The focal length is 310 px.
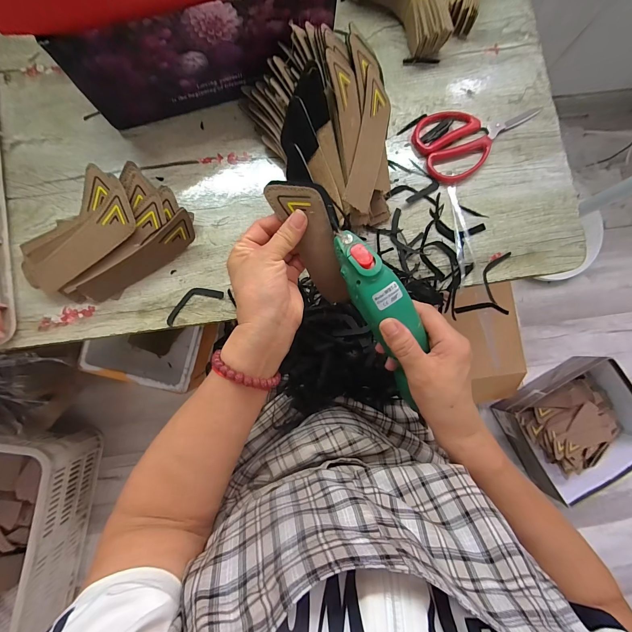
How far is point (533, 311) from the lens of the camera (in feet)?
3.27

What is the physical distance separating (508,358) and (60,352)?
1164 mm

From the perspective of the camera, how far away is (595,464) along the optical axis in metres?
0.88

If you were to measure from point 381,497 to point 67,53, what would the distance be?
50.6cm

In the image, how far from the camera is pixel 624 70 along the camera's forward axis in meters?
1.13

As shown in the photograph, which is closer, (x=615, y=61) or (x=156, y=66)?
(x=156, y=66)

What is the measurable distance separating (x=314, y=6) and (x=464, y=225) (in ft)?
1.01

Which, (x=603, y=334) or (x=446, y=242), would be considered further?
(x=603, y=334)

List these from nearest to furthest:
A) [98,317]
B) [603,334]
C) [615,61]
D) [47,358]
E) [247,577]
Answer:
1. [247,577]
2. [98,317]
3. [47,358]
4. [603,334]
5. [615,61]

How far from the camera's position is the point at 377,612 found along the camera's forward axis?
0.540 feet

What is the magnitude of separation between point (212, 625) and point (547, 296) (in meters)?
1.19

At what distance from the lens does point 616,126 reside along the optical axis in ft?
4.09

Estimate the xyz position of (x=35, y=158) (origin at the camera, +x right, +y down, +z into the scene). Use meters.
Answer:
(-0.373, -0.209, 0.409)

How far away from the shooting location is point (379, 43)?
44.8cm

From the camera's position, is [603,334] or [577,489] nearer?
[577,489]

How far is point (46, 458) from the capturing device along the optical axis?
2.286ft

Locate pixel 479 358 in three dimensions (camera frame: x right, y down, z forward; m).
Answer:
(0.494, 0.129, 0.931)

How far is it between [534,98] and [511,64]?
64 millimetres

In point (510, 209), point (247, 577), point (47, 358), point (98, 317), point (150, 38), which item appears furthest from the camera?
point (47, 358)

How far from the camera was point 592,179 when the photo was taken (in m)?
1.08

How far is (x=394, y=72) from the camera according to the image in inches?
17.44

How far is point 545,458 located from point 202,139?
1113mm

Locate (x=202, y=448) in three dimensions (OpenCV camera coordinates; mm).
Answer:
(-94, 110, 256)
